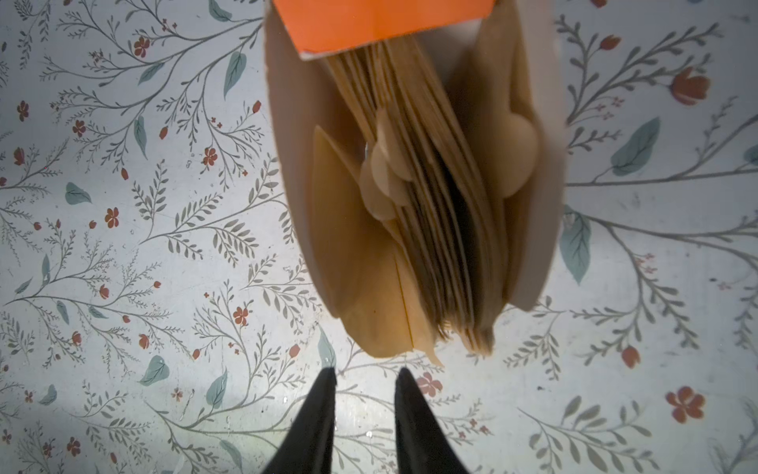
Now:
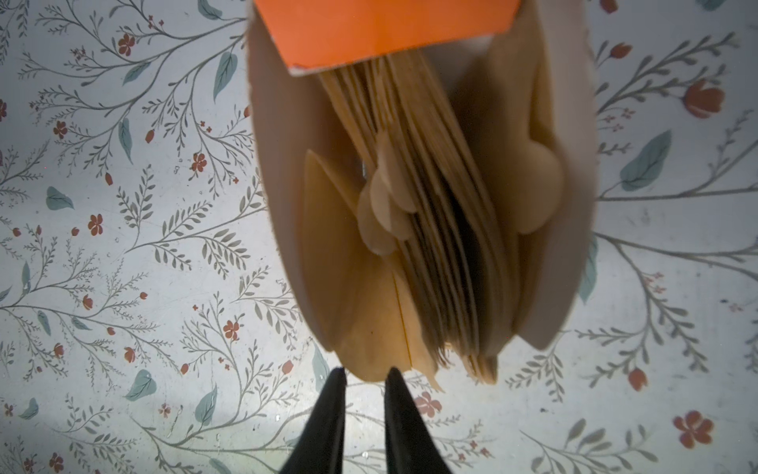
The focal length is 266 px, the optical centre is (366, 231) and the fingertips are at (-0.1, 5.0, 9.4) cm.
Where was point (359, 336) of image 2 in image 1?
[363, 312]
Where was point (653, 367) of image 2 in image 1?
[646, 345]
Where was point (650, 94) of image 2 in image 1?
[638, 84]
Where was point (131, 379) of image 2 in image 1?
[145, 365]
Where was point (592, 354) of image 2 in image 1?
[587, 333]
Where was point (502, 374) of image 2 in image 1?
[499, 352]
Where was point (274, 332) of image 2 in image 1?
[282, 317]
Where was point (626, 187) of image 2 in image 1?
[617, 172]
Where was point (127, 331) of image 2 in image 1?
[141, 319]
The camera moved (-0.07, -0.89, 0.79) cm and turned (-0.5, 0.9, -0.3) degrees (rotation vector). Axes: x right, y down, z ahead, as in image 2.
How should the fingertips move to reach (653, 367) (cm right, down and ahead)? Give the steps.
Same point in image 1: (646, 345)
Lens distortion: small
With the camera's turn undone = (646, 345) rotated by (0.5, -0.9, 0.3) degrees = (636, 342)
Parallax in y = 342 - 367 = -25 px
Pixels from centre = 342 - 231 = 111 px
Depth = (focal length · move down - pixels from centre · move ahead) / parallax = (266 · (-0.89) - 111 · 0.79) / (-25) = (-236.74 - 87.69) / (-25) = -324.43 / (-25) = 13.0 cm
Right of the camera ≈ 14.1 cm
Down from the camera ≈ 6.2 cm
Offset = (right, down, depth) - fingertips = (14.1, 6.2, 13.0) - (-0.1, 5.0, 9.4) = (14.2, 1.2, 3.6) cm
Between the fingers? no
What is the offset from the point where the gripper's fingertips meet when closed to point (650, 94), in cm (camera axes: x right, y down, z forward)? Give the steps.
Same point in image 1: (638, 84)
Lens distortion: small
With the camera's turn undone = (638, 84) rotated by (0.5, -0.9, 0.3) degrees = (632, 85)
Parallax in x = 632 - 650 = -18 px
Pixels from centre = 632 - 366 = 266 px
Depth = (focal length · move right - pixels from centre · move ahead) / parallax = (266 · (-0.07) - 266 · 0.79) / (-18) = (-18.62 - 210.14) / (-18) = -228.76 / (-18) = 12.7 cm
Right of the camera ≈ 13.6 cm
Down from the camera ≈ -6.1 cm
Offset = (right, down, depth) - fingertips = (13.6, -6.1, 12.7) - (-0.1, 5.0, 9.4) = (13.7, -11.1, 3.3) cm
Between the fingers? no
